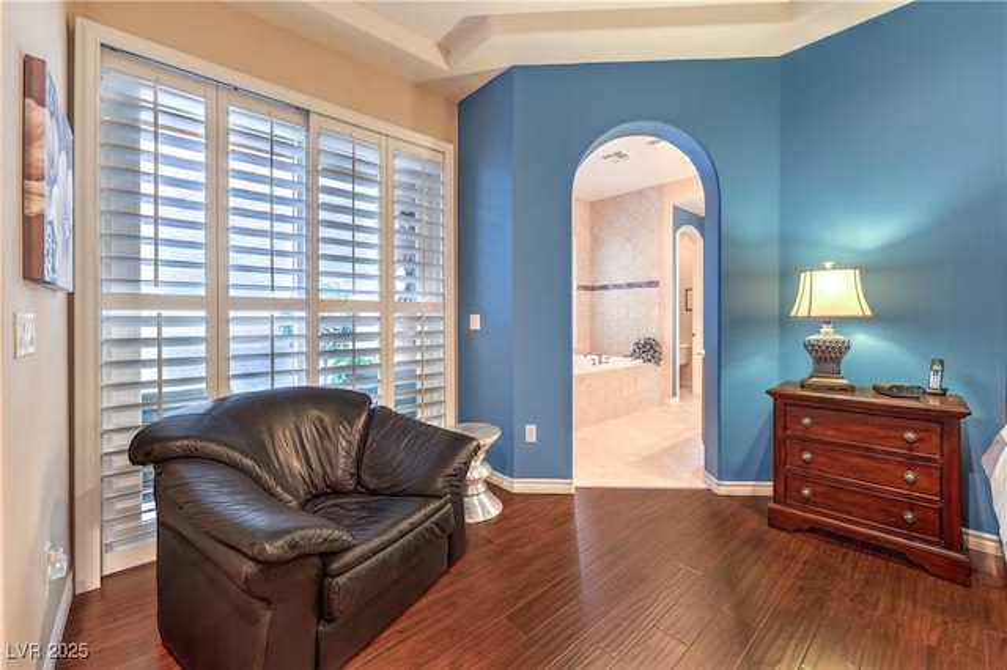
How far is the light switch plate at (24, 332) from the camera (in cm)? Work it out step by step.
Endpoints: (24, 312), (24, 357)
Physical size ≈ 12.1 cm
Size in the image = 357 - 312 = 45 px
Focal length ≈ 450 px
Distance = focal length × physical size / size in the image = 450 × 12.1 / 45 = 121.0 cm
